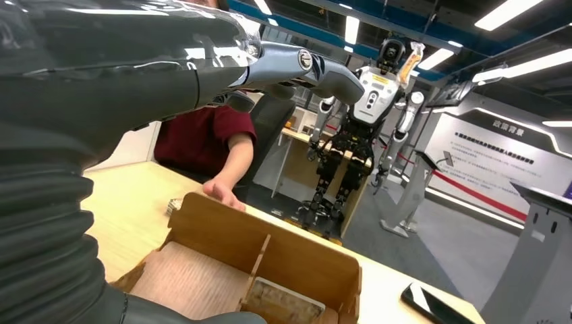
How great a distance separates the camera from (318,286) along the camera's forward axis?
306mm

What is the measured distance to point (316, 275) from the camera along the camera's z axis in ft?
0.994

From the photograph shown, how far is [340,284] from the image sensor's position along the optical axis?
30.2 cm
